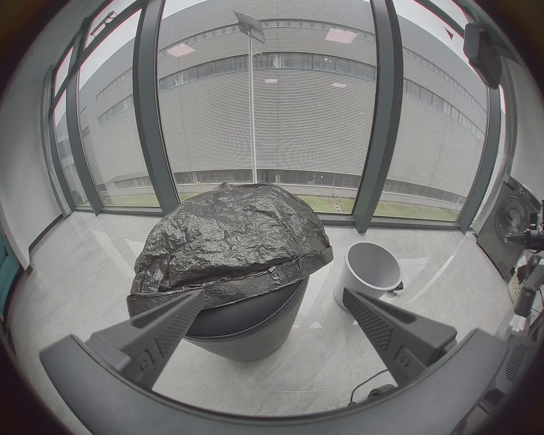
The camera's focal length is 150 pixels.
Prompt: Check which of the spot at 225,191 and the spot at 341,162 is farther from the camera.
[a] the spot at 341,162 [b] the spot at 225,191
Response: a

Prompt: Does the spot at 221,199 lie beyond 0.7 m of the camera?
[a] Yes [b] No
Response: b

Prompt: What is the depth value of the spot at 354,110?
[a] 0.97 m [b] 0.64 m
Response: b

Prompt: What's the spatial distance between the spot at 221,199 and the spot at 310,93?
[a] 1.41 m [b] 0.78 m
Response: b

Prompt: For this image, determine the depth of the spot at 310,93.
[a] 0.45 m [b] 0.63 m
Response: b

Prompt: Based on this photo, what's the distance between the spot at 341,162 and the spot at 172,111?
[a] 0.35 m [b] 1.15 m [c] 0.63 m [d] 2.07 m
Response: b

Prompt: depth of the spot at 322,97
[a] 0.39 m [b] 0.63 m [c] 1.03 m
Response: b

Prompt: Depth reading at the spot at 172,111?
[a] 0.71 m [b] 0.33 m
Response: a

